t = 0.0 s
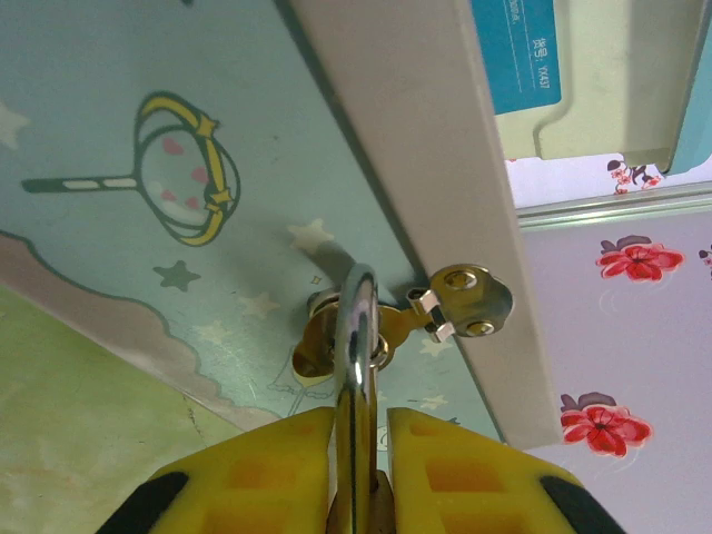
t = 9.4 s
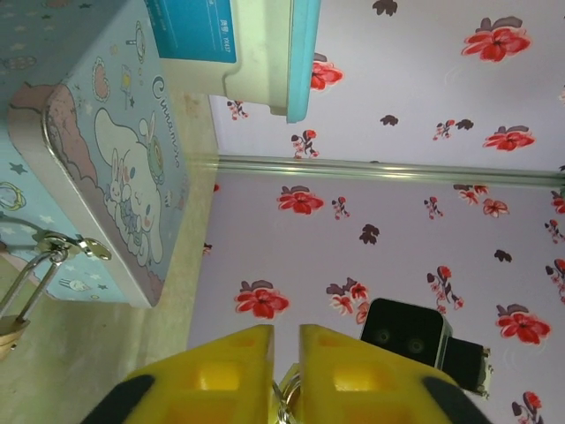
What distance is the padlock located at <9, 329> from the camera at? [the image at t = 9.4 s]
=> Roughly 18.5 centimetres.
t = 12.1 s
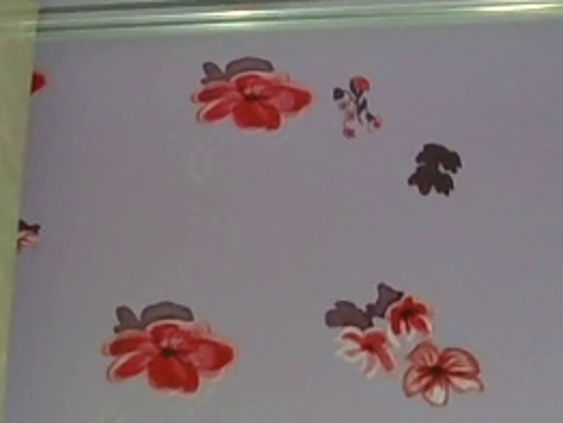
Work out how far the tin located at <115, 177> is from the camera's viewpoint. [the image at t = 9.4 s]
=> I'd estimate 18.4 centimetres.
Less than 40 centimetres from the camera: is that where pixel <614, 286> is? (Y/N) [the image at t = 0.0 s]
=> N
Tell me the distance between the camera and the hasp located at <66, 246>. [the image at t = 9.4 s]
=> I'd estimate 18.7 centimetres.
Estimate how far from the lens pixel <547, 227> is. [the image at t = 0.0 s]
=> Roughly 79.7 centimetres.
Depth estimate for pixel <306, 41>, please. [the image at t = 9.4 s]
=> Around 25.9 centimetres.
